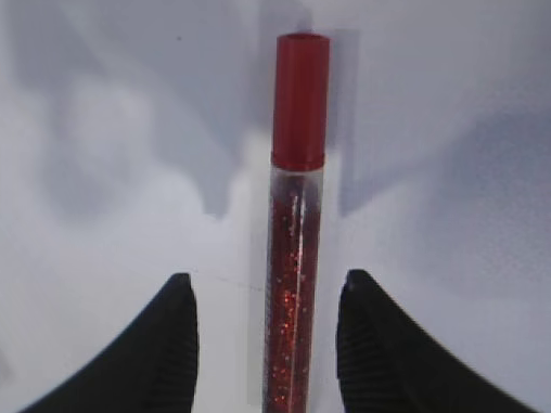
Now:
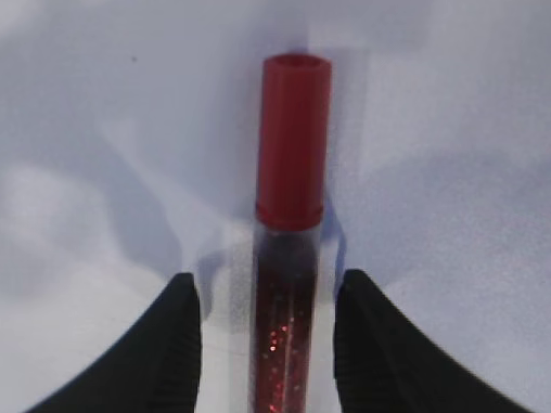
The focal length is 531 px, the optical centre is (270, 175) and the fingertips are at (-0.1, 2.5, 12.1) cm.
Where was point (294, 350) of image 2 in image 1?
[303, 276]
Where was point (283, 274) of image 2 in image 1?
[293, 209]
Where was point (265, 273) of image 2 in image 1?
[278, 208]
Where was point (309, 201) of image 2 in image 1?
[314, 149]
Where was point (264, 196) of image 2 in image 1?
[277, 144]
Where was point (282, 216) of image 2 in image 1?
[292, 160]
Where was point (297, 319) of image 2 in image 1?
[306, 249]
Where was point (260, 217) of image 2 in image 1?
[275, 161]
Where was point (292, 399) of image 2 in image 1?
[301, 320]
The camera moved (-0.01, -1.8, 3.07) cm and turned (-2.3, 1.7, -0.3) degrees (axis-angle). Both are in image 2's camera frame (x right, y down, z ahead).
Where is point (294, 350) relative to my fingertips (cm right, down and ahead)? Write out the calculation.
Same point in image 1: (303, 276)
Lens distortion: small
Corrected for the turn = (303, 276) rotated by (2.3, -1.7, 0.3) degrees = (287, 254)
Disparity in y = 254 - 350 = -96 px
Pixels from centre = 254 - 175 = 79 px
Depth = (focal length × move down - pixels from centre × move ahead) / disparity = (531 × (-1.8) - 79 × 3.07) / (-96) = (-955.8 - 242.53) / (-96) = -1198.33 / (-96) = 12.5 cm
Right of the camera = (x - centre x) × depth / focal length = (294 - 270) × 12.5 / 531 = 0.6 cm
Down from the camera = (y - centre y) × depth / focal length = (350 - 175) × 12.5 / 531 = 4.1 cm
Offset = (right, down, depth) - fingertips = (0.6, 4.1, 12.5) - (-0.1, 2.5, 12.1) = (0.7, 1.6, 0.4) cm
Between the fingers? maybe
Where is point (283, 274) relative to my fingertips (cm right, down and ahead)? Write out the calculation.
Same point in image 1: (293, 209)
Lens distortion: small
Corrected for the turn = (293, 209) rotated by (2.3, -1.7, 0.3) degrees = (277, 188)
Disparity in y = 188 - 274 = -86 px
Pixels from centre = 188 - 175 = 13 px
Depth = (focal length × move down - pixels from centre × move ahead) / disparity = (531 × (-1.8) - 13 × 3.07) / (-86) = (-955.8 - 39.91) / (-86) = -995.71 / (-86) = 11.6 cm
Right of the camera = (x - centre x) × depth / focal length = (283 - 270) × 11.6 / 531 = 0.3 cm
Down from the camera = (y - centre y) × depth / focal length = (274 - 175) × 11.6 / 531 = 2.2 cm
Offset = (right, down, depth) - fingertips = (0.3, 2.2, 11.6) - (-0.1, 2.5, 12.1) = (0.4, -0.3, -0.5) cm
Between the fingers? yes
